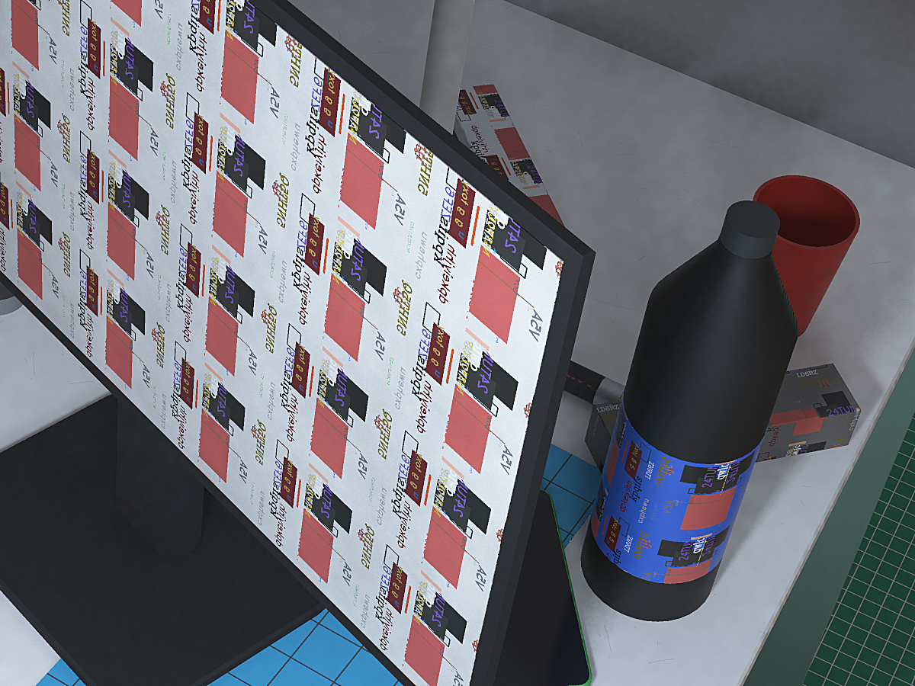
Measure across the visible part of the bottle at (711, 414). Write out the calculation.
True size ≈ 8.6 cm
Edge pixels: (625, 386), (765, 433)
Size in the image = √((765 − 625)² + (433 − 386)²) = 148 px
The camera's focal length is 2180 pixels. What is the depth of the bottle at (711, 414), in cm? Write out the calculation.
Distance = focal length × true size ÷ size in the image = 2180 × 8.6 ÷ 148 = 126.7 cm
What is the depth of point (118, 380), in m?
1.27
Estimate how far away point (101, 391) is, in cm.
146.6
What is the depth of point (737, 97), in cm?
177.1
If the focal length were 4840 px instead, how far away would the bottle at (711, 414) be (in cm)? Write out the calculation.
Distance = focal length × true size ÷ size in the image = 4840 × 8.6 ÷ 148 = 281.2 cm
